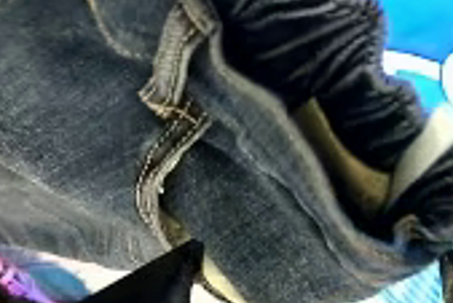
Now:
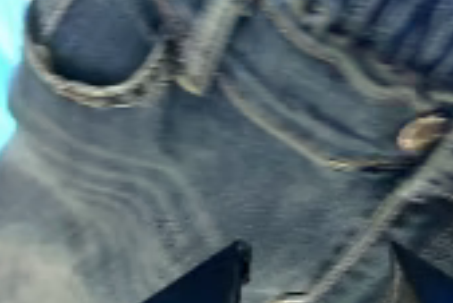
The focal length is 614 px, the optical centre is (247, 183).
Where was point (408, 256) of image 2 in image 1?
on the gripper
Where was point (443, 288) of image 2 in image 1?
on the gripper
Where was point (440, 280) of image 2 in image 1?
on the gripper
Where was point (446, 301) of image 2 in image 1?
on the gripper
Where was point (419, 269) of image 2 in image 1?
on the gripper
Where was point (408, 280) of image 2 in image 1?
on the gripper
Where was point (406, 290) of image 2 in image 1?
on the gripper
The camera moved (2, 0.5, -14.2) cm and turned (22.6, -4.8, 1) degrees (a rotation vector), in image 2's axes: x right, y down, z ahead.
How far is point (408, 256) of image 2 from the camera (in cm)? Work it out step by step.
In image 1: it moves with the camera, so can't triangulate
Depth ~ 15.2 cm
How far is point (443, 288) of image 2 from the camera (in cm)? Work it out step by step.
In image 1: it moves with the camera, so can't triangulate
Depth ~ 13.2 cm
